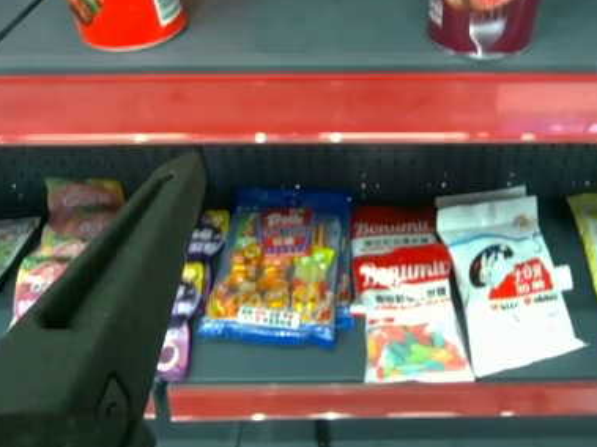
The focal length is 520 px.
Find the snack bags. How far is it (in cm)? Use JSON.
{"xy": [278, 266], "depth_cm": 66.4}
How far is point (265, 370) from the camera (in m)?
0.598
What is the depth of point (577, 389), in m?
0.602
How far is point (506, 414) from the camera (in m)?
0.617
